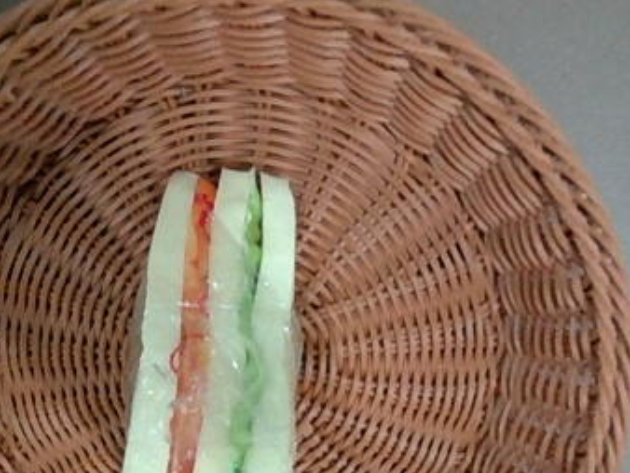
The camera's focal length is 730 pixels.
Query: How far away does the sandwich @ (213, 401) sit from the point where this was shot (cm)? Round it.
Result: 21cm.
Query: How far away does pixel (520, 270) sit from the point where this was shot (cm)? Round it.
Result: 28cm.
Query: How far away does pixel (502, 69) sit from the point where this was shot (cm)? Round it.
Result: 24cm.
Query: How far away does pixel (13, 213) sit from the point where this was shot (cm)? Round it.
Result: 29cm.
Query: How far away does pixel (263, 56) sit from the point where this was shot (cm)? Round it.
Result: 27cm.
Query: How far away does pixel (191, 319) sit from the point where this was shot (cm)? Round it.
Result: 23cm.
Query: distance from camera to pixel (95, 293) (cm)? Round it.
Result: 30cm.
